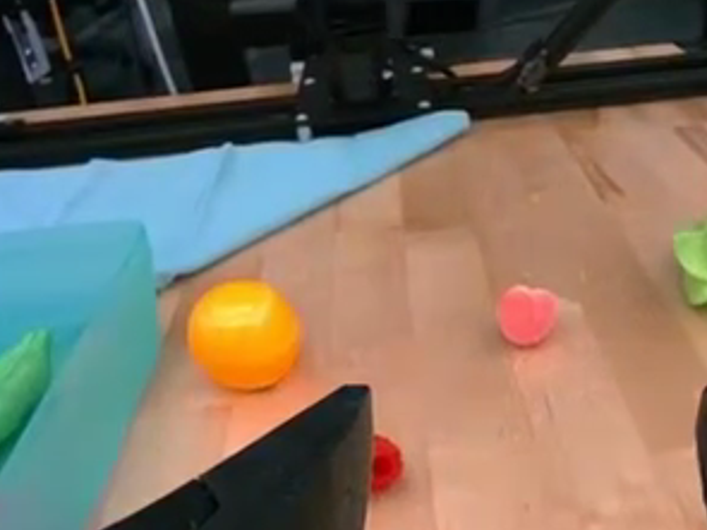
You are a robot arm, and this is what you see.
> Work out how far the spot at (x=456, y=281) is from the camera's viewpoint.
~0.469 meters
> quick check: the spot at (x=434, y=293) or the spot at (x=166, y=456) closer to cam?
the spot at (x=166, y=456)
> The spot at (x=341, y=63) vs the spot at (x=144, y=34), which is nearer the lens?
the spot at (x=341, y=63)
